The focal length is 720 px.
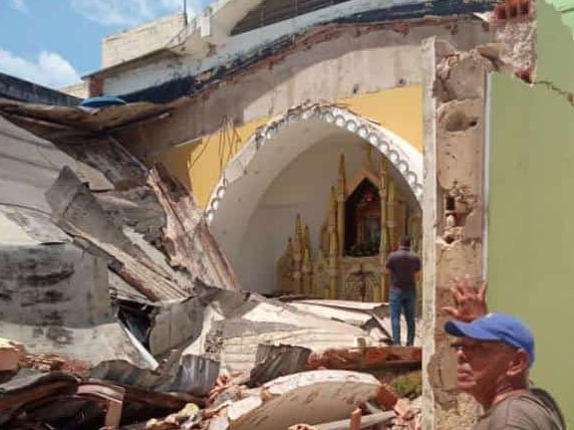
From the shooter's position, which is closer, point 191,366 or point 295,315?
point 191,366

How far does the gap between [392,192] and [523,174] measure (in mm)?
6612

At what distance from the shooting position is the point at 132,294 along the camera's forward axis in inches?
268

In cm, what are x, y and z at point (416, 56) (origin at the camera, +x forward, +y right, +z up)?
(810, 145, 179)

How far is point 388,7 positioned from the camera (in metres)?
10.5

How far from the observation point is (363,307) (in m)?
7.93

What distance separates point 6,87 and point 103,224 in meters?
5.02

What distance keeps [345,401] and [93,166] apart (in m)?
6.60

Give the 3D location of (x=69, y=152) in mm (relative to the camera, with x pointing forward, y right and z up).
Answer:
(10345, -3106, 889)

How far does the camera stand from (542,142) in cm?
377

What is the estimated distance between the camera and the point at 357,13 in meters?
11.6

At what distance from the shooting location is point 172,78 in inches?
581

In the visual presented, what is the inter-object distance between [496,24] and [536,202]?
944mm

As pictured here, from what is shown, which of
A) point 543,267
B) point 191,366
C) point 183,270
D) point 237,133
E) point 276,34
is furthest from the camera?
point 276,34

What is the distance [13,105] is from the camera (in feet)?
32.1

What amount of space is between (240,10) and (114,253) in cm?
815

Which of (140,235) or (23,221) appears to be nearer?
(23,221)

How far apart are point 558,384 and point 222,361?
9.57ft

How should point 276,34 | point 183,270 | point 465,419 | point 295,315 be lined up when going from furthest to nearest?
point 276,34
point 183,270
point 295,315
point 465,419

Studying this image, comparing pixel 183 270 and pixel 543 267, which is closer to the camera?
pixel 543 267

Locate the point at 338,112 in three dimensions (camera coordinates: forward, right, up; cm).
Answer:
(882, 63, 125)

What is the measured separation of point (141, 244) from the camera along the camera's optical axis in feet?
27.8

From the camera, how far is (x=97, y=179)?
9884 millimetres
